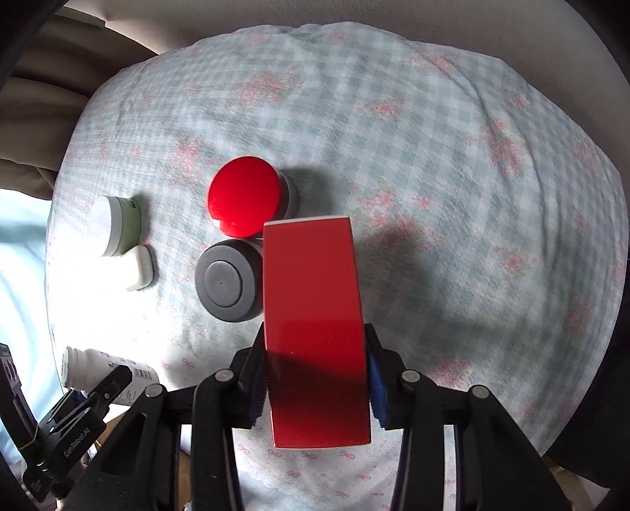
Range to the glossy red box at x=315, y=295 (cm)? The depth is 9.8 centimetres.
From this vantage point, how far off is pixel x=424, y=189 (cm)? Pixel x=424, y=189 sits about 14.8 centimetres away.
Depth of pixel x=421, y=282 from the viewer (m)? Somewhere near 0.160 metres.
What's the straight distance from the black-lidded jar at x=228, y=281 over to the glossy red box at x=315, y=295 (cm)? It's about 7.4 centimetres.
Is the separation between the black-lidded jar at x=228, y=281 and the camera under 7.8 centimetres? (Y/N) N
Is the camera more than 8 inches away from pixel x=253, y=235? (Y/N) N
